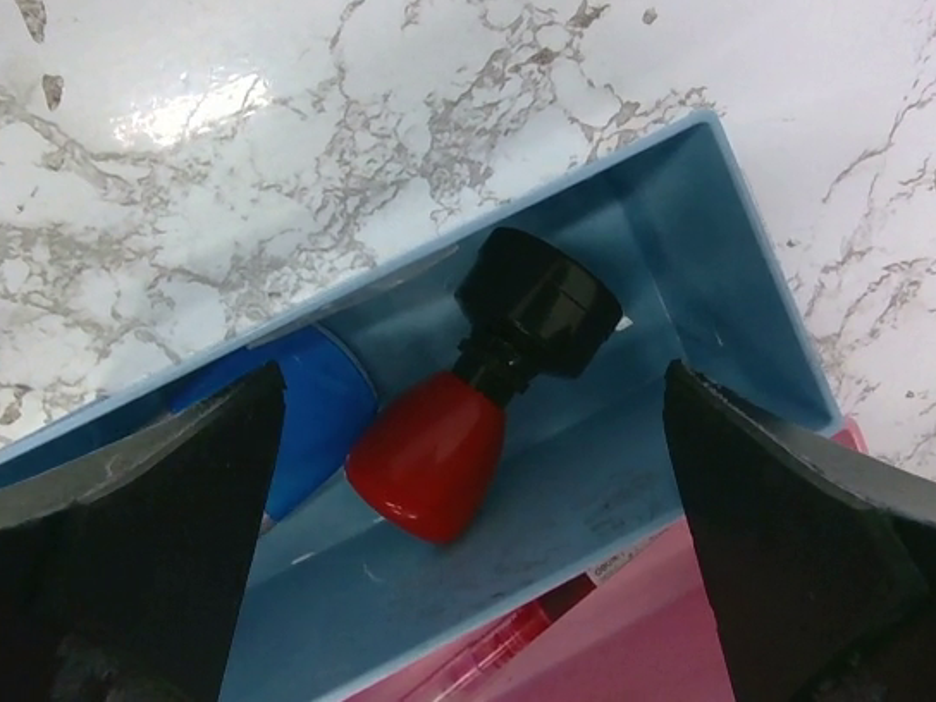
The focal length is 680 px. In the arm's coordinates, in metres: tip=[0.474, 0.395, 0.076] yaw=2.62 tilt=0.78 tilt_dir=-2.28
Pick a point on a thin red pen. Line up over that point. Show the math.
Thin red pen: at (527, 634)
Where the gripper would land: (457, 365)
Error right in the image ≈ 0.025 m
Error up in the image ≈ -0.090 m
Image right, in the arm's axes = (cos(yaw), sin(yaw)) = (cos(2.62), sin(2.62)) = (-0.867, 0.498)
Image up, in the arm's axes = (-sin(yaw), cos(yaw)) = (-0.498, -0.867)
Move = error right × image right + error up × image up = 0.025 × (-0.867, 0.498) + (-0.090) × (-0.498, -0.867) = (0.023, 0.090) m
Goal = tip + move = (0.474, 0.395) + (0.023, 0.090) = (0.497, 0.485) m
Length of the move = √(0.023² + 0.090²) = 0.093 m
Lined up before moving (within 0.02 m)? 0.093 ≥ 0.02, so no
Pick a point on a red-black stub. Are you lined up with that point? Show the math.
Red-black stub: at (467, 401)
Where the gripper would land: (457, 365)
Error right in the image ≈ 0.001 m
Error up in the image ≈ -0.008 m
Image right, in the arm's axes = (cos(yaw), sin(yaw)) = (cos(2.62), sin(2.62)) = (-0.867, 0.498)
Image up, in the arm's axes = (-sin(yaw), cos(yaw)) = (-0.498, -0.867)
Move = error right × image right + error up × image up = 0.001 × (-0.867, 0.498) + (-0.008) × (-0.498, -0.867) = (0.003, 0.007) m
Goal = tip + move = (0.474, 0.395) + (0.003, 0.007) = (0.477, 0.402) m
Length of the move = √(0.003² + 0.007²) = 0.008 m
Lined up (within 0.02 m)? 0.008 < 0.02, so yes
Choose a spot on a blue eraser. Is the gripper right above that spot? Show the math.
Blue eraser: at (315, 410)
Where the gripper would land: (457, 365)
Error right in the image ≈ -0.036 m
Error up in the image ≈ -0.012 m
Image right, in the arm's axes = (cos(yaw), sin(yaw)) = (cos(2.62), sin(2.62)) = (-0.867, 0.498)
Image up, in the arm's axes = (-sin(yaw), cos(yaw)) = (-0.498, -0.867)
Move = error right × image right + error up × image up = -0.036 × (-0.867, 0.498) + (-0.012) × (-0.498, -0.867) = (0.037, -0.008) m
Goal = tip + move = (0.474, 0.395) + (0.037, -0.008) = (0.511, 0.387) m
Length of the move = √(0.037² + (-0.008)²) = 0.038 m
Lined up (within 0.02 m)? 0.038 ≥ 0.02, so no
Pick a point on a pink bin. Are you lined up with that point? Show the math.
Pink bin: at (656, 634)
Where the gripper would land: (457, 365)
Error right in the image ≈ 0.065 m
Error up in the image ≈ -0.092 m
Image right, in the arm's axes = (cos(yaw), sin(yaw)) = (cos(2.62), sin(2.62)) = (-0.867, 0.498)
Image up, in the arm's axes = (-sin(yaw), cos(yaw)) = (-0.498, -0.867)
Move = error right × image right + error up × image up = 0.065 × (-0.867, 0.498) + (-0.092) × (-0.498, -0.867) = (-0.011, 0.112) m
Goal = tip + move = (0.474, 0.395) + (-0.011, 0.112) = (0.463, 0.507) m
Length of the move = √((-0.011)² + 0.112²) = 0.113 m
Lined up (within 0.02 m)? 0.113 ≥ 0.02, so no
